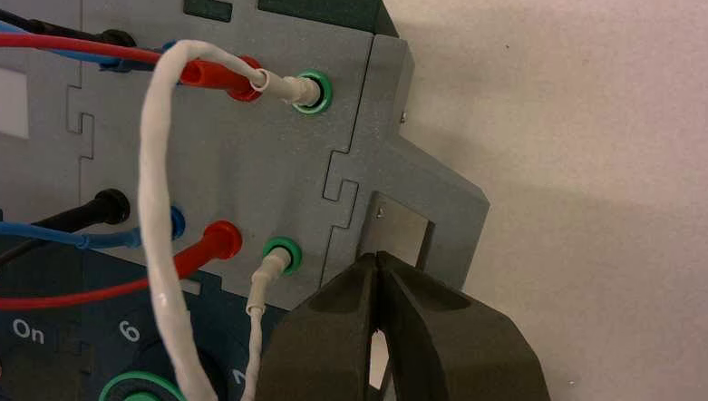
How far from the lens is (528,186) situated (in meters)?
0.193

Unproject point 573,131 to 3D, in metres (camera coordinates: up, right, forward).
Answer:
(0.033, 0.105, 0.183)

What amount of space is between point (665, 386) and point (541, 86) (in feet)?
0.561

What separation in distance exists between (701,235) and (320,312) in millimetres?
197

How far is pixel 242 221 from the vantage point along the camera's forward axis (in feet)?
0.447

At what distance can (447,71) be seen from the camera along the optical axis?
18.7 cm

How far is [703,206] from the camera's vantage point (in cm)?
18.0

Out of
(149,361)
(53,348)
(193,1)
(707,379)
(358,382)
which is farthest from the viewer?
(707,379)

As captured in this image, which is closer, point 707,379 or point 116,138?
point 116,138

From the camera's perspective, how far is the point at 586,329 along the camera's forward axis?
0.669 ft

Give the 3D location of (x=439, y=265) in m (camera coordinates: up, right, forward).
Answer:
(-0.022, 0.028, 0.128)

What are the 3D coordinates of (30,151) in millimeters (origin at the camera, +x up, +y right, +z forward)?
(19, -125, 146)

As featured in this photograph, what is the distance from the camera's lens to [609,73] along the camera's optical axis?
0.574 feet

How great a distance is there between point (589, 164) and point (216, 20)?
174 mm

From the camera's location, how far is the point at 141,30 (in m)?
0.125

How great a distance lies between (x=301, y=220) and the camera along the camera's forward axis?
132 mm

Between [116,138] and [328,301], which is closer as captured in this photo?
[328,301]

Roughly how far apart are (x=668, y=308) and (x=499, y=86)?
0.141m

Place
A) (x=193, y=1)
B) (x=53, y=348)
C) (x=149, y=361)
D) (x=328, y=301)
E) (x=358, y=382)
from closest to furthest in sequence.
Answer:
1. (x=358, y=382)
2. (x=328, y=301)
3. (x=193, y=1)
4. (x=149, y=361)
5. (x=53, y=348)

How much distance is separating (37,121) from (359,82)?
4.84 inches

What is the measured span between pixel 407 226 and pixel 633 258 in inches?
4.43

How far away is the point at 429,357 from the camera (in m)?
0.074

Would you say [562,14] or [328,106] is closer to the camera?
[328,106]
